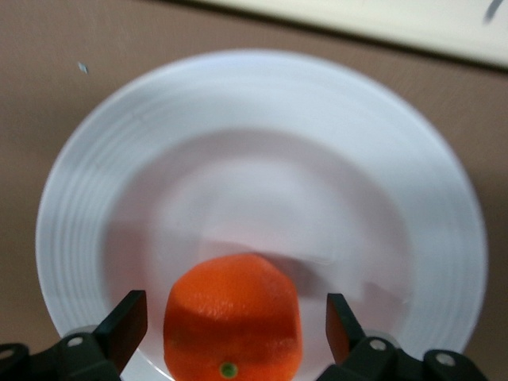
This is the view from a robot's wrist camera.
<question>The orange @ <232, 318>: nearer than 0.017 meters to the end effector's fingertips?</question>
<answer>No</answer>
